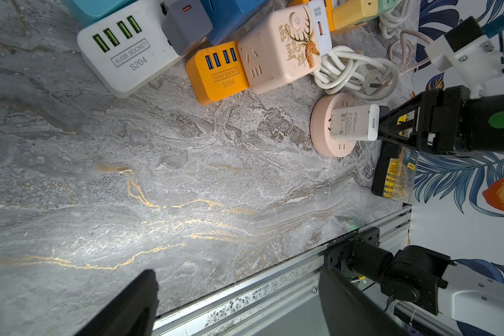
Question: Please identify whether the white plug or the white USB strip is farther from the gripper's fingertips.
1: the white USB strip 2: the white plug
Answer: 2

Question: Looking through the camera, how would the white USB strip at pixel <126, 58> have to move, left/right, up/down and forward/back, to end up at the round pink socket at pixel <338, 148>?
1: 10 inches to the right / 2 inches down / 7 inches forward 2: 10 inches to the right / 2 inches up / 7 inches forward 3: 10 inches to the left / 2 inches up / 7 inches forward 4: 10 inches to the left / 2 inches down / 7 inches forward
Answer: 1

